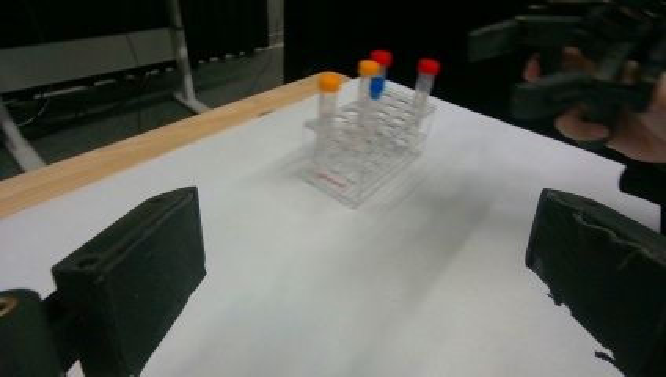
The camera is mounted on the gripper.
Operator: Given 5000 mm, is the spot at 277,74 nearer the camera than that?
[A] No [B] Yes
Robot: B
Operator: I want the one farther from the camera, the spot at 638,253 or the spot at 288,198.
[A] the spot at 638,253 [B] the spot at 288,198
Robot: B
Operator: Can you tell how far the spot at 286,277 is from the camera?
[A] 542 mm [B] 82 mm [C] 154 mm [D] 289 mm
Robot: D
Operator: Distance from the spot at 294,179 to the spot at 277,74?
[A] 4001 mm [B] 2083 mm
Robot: B
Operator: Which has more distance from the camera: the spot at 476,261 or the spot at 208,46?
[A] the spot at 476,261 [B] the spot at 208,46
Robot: B
